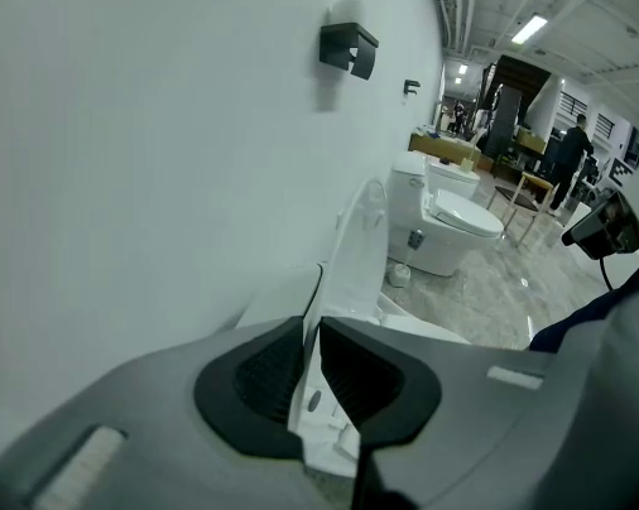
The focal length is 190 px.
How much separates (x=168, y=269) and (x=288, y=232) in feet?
1.243

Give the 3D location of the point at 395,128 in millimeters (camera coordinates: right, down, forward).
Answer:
(606, -961, 1222)

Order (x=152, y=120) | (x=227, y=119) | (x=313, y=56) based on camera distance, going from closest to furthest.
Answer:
(x=152, y=120), (x=227, y=119), (x=313, y=56)

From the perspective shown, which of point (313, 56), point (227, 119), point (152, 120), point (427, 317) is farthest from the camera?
point (427, 317)

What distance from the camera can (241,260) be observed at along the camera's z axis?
19.12 inches

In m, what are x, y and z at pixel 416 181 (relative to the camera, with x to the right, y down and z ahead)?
(0.494, -0.361, 0.861)

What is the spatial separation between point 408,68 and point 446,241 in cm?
135.8

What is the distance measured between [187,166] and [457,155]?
2.447m

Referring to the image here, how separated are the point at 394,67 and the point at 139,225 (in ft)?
4.657

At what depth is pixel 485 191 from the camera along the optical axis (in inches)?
104.05

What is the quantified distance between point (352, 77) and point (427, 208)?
0.794 m

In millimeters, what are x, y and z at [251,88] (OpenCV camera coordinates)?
(-132, -321, 275)

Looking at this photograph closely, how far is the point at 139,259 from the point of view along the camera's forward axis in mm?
254

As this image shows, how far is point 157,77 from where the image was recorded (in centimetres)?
14.3

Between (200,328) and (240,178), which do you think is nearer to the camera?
(240,178)

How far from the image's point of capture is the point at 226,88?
0.238 metres

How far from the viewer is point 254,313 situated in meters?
0.330

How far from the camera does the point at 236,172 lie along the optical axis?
13.83 inches

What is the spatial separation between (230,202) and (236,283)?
0.235 metres

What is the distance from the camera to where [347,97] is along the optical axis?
553mm

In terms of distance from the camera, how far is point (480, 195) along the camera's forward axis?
8.128ft

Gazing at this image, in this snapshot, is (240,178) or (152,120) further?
(240,178)

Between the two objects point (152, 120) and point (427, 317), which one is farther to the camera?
point (427, 317)
